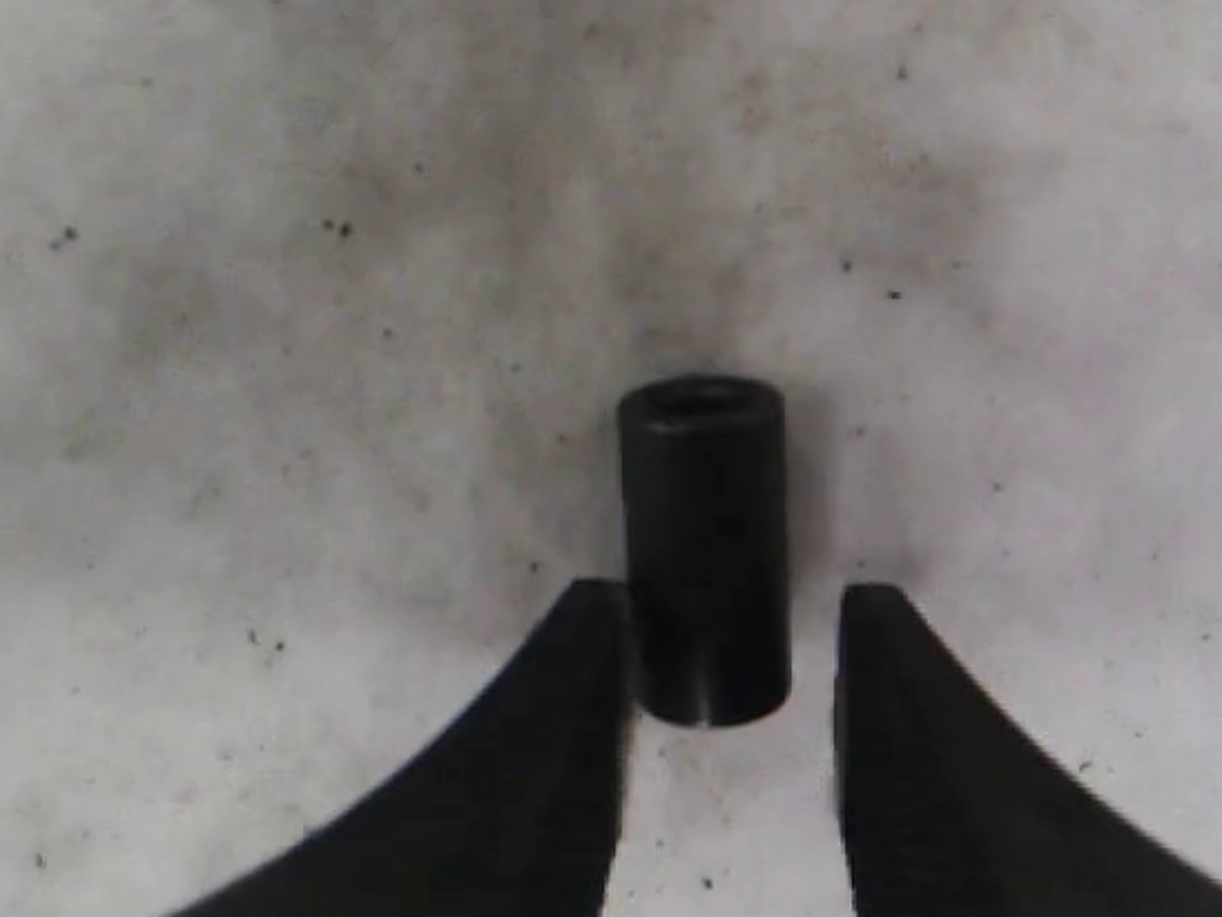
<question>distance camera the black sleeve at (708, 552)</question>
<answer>11.2 cm</answer>
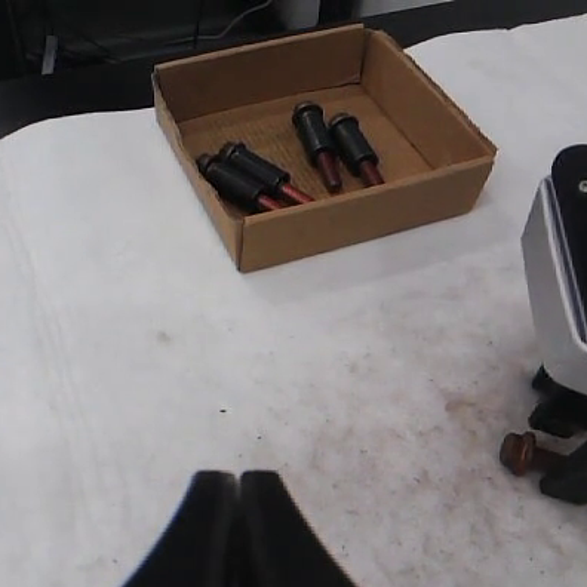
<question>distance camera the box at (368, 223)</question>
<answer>40.8 cm</answer>
